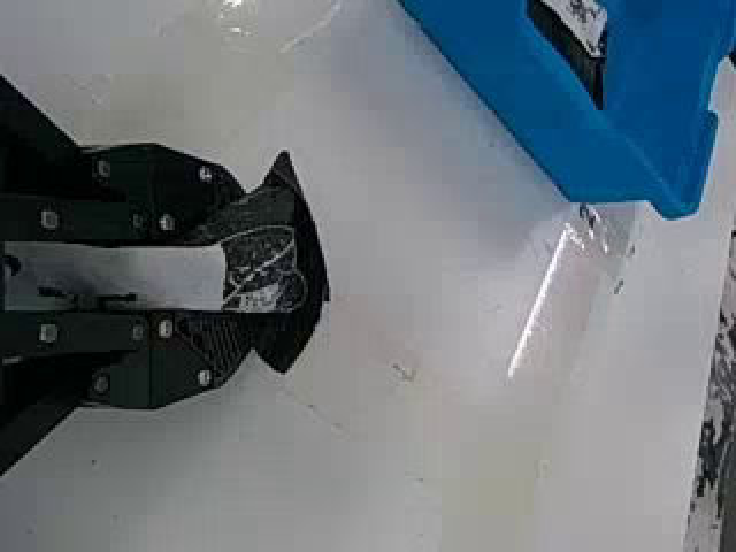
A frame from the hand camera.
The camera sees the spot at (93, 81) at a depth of 0.199 metres.
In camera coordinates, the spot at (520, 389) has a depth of 0.282 metres.
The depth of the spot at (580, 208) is 0.347 metres.
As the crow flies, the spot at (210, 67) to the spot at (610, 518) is 0.338 metres.
